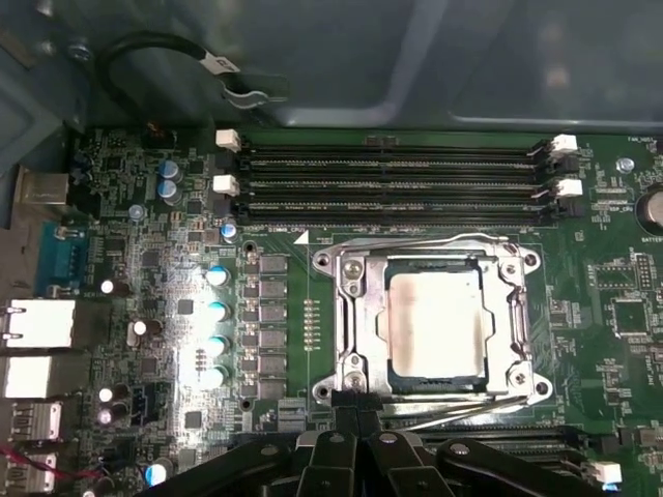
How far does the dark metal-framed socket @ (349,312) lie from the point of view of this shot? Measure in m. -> 0.175 m.
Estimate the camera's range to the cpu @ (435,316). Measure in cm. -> Maybe 17.3 cm.
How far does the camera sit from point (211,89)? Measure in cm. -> Maybe 16.6 cm.
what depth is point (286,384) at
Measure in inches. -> Depth: 6.8 in.
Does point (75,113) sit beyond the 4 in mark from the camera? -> Yep.
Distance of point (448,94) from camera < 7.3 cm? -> Nope.
